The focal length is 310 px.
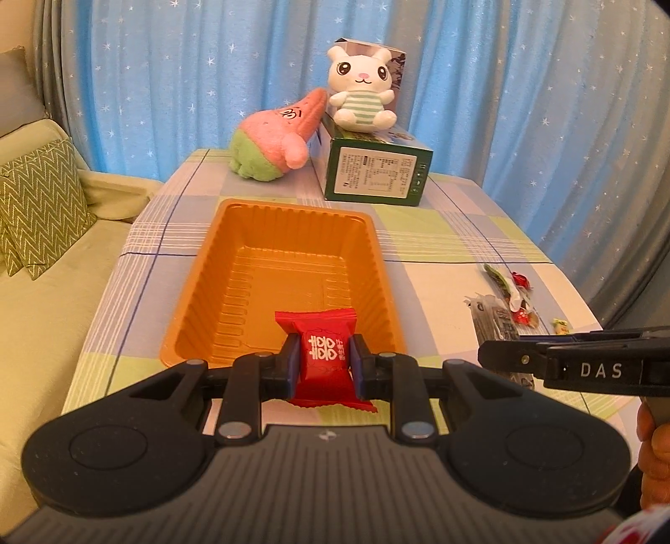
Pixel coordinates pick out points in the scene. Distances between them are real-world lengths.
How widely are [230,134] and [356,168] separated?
53.9cm

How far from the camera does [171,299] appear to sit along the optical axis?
1.166 ft

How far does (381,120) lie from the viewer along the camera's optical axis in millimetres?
531

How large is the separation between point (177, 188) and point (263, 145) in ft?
0.625

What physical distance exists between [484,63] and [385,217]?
580mm

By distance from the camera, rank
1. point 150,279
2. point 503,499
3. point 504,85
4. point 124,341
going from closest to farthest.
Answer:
point 503,499 → point 124,341 → point 150,279 → point 504,85

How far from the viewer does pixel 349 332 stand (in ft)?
0.475

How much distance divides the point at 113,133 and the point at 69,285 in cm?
64.2

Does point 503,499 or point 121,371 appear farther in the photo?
point 121,371

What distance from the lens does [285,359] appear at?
110mm

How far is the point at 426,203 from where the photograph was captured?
2.178 feet

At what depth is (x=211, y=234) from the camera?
362 millimetres

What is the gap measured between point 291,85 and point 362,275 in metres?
0.717

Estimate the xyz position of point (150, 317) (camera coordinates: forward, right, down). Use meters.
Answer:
(0.328, -0.210, 0.063)

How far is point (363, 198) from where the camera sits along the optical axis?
1.988 ft

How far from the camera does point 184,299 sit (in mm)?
278

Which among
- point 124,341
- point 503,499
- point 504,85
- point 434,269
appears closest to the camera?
point 503,499

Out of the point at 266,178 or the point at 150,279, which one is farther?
the point at 266,178

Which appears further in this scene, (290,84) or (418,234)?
(290,84)

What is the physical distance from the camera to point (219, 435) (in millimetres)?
57

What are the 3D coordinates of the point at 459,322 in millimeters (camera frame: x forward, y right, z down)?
(401, 182, 79)

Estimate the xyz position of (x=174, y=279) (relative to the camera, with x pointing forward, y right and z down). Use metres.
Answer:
(0.381, -0.202, 0.020)

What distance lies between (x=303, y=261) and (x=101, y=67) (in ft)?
3.805
